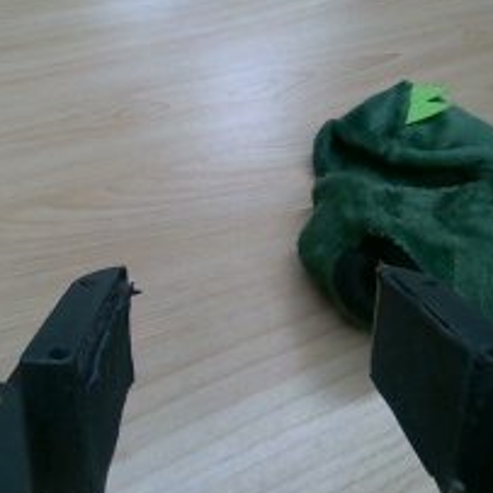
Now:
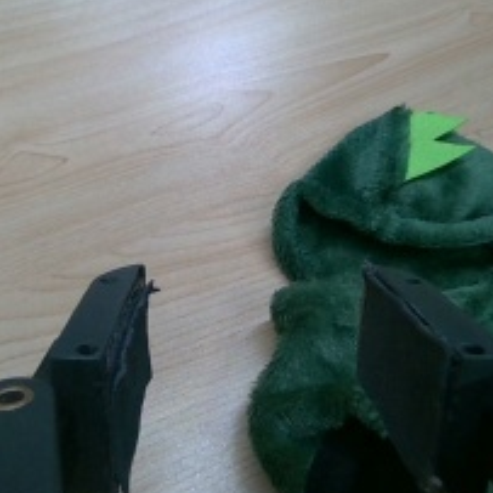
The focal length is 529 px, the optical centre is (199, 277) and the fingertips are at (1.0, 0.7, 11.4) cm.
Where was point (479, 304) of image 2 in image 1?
[450, 198]
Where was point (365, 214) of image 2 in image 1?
[376, 144]
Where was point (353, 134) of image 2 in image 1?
[371, 98]
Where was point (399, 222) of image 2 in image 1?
[400, 149]
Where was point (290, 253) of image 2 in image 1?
[324, 168]
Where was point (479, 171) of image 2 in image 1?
[457, 120]
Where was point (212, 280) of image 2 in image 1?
[271, 182]
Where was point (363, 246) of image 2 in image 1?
[374, 166]
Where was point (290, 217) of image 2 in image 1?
[325, 143]
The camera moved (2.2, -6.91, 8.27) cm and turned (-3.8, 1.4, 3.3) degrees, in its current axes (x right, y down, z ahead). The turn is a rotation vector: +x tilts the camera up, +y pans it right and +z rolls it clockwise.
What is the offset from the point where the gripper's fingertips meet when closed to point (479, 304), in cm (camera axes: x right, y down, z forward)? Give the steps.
Same point in image 1: (450, 198)
Lens distortion: small
With the camera's turn undone = (450, 198) rotated by (3.8, -1.4, -3.3) degrees = (432, 149)
Shift in y = 149 - 304 = -155 px
Pixels from centre = 149 - 277 = -128 px
Depth = (focal length * move down - pixels from centre * move ahead) / shift = (529 * (-6.91) - (-128) * 8.27) / (-155) = (-3655.39 - (-1058.56)) / (-155) = -2596.83 / (-155) = 16.8 cm
Right of the camera = (x - centre x) * depth / focal length = (479 - 199) * 16.8 / 529 = 8.9 cm
Down from the camera = (y - centre y) * depth / focal length = (304 - 277) * 16.8 / 529 = 0.9 cm
Offset = (right, down, depth) - fingertips = (8.9, 0.9, 16.8) - (1.0, 0.7, 11.4) = (7.9, 0.2, 5.4) cm
Between the fingers? no
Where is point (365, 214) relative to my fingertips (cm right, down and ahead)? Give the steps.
Same point in image 1: (376, 144)
Lens distortion: small
With the camera's turn undone = (376, 144) rotated by (3.8, -1.4, -3.3) degrees = (356, 97)
Shift in y = 97 - 214 = -117 px
Pixels from centre = 97 - 277 = -180 px
Depth = (focal length * move down - pixels from centre * move ahead) / shift = (529 * (-6.91) - (-180) * 8.27) / (-117) = (-3655.39 - (-1488.6)) / (-117) = -2166.79 / (-117) = 18.5 cm
Right of the camera = (x - centre x) * depth / focal length = (365 - 199) * 18.5 / 529 = 5.8 cm
Down from the camera = (y - centre y) * depth / focal length = (214 - 277) * 18.5 / 529 = -2.2 cm
Offset = (right, down, depth) - fingertips = (5.8, -2.2, 18.5) - (1.0, 0.7, 11.4) = (4.8, -2.9, 7.1) cm
Between the fingers? no
